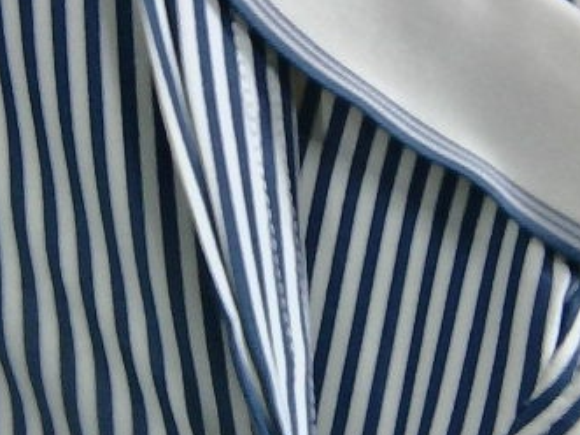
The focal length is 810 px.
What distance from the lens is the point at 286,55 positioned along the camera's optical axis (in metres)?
0.15

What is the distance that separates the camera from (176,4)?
0.472 ft

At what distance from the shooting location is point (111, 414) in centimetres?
16.0

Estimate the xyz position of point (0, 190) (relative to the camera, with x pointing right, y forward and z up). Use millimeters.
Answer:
(-57, 157, 5)

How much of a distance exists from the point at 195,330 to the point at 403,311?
1.62 inches

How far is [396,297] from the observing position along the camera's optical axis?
163mm

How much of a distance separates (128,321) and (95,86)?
0.05 meters

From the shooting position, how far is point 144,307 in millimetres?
159

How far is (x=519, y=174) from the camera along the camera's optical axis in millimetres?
155

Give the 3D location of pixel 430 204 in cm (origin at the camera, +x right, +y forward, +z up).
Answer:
(2.7, 16.1, 0.3)

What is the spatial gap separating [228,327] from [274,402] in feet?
0.05

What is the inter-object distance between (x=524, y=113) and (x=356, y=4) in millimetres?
38

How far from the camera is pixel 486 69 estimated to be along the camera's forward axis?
15.4 centimetres

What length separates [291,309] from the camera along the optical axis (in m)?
0.16

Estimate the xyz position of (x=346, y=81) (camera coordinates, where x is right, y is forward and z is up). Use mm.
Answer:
(10, 151, 25)

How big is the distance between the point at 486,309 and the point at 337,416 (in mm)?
36

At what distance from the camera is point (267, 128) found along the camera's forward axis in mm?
153

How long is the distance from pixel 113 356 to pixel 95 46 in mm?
61
